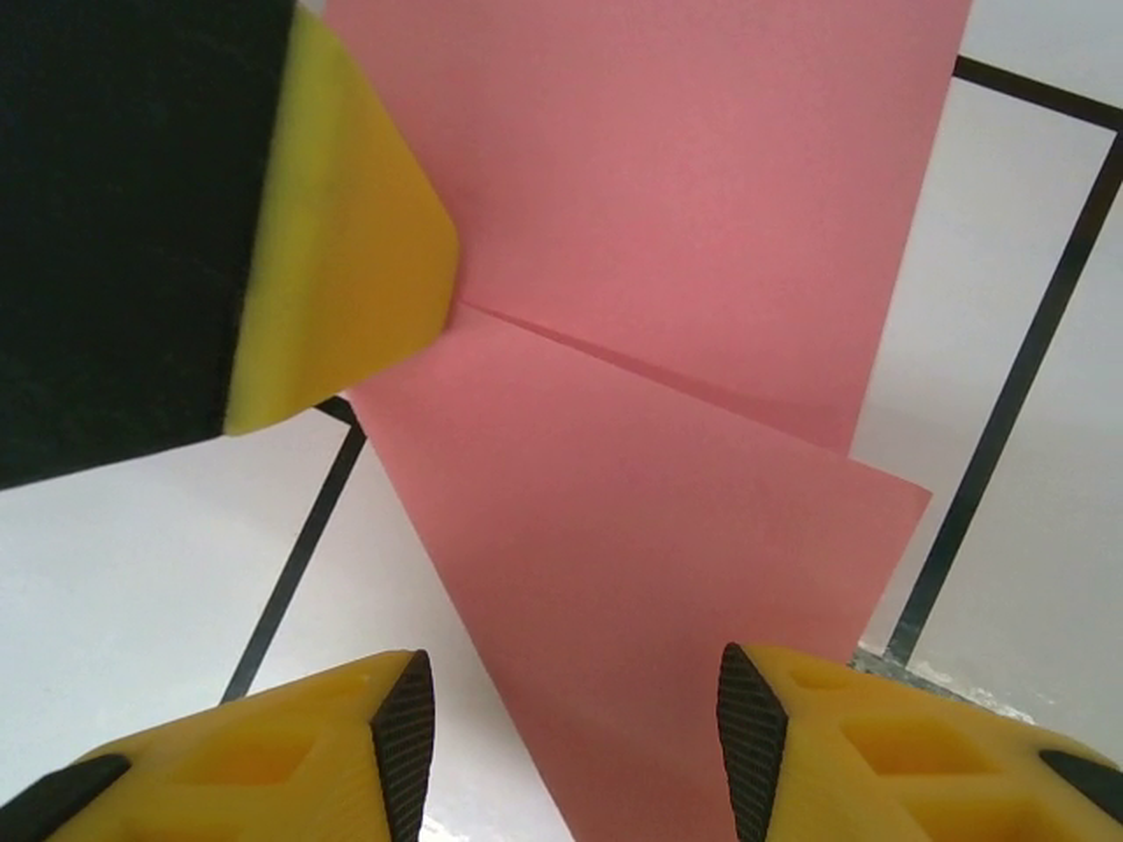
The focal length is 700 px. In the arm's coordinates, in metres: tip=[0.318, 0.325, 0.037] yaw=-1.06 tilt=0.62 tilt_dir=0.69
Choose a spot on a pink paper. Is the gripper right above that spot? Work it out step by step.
Pink paper: at (618, 527)
Spot straight below the gripper: (594, 650)
Error right in the picture ≈ 0.005 m
Error up in the picture ≈ 0.021 m
Picture right, in the arm's axes = (cos(yaw), sin(yaw)) = (cos(-1.06), sin(-1.06)) = (0.489, -0.872)
Picture up, in the arm's axes = (-sin(yaw), cos(yaw)) = (0.872, 0.489)
Move = error right · picture right + error up · picture up = 0.005 · (0.489, -0.872) + 0.021 · (0.872, 0.489) = (0.021, 0.006) m
Target = tip + move = (0.318, 0.325) + (0.021, 0.006) = (0.339, 0.331) m
Distance to move = √(0.021² + 0.006²) = 0.022 m
Lined up (within 0.02 m)? 0.022 ≥ 0.02, so no
